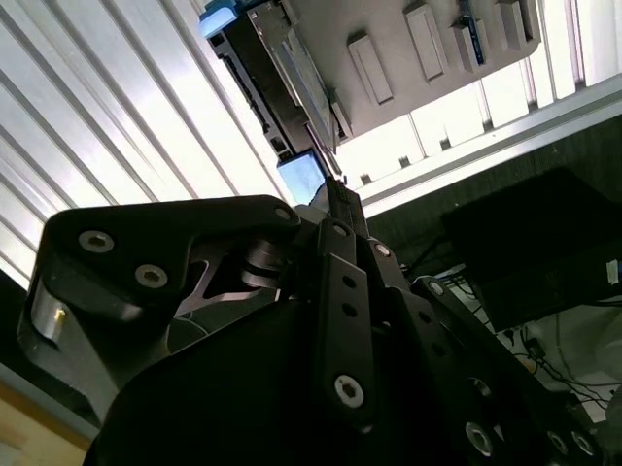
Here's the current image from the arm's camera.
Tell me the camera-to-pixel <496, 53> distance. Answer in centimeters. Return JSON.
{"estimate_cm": 30.3}
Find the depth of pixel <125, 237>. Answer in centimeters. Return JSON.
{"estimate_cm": 8.0}
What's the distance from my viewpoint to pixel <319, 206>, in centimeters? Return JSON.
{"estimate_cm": 14.6}
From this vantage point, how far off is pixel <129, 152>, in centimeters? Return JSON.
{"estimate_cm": 36.0}
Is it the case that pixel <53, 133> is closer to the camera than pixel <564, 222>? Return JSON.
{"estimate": true}
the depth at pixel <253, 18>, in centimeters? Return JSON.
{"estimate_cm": 16.5}
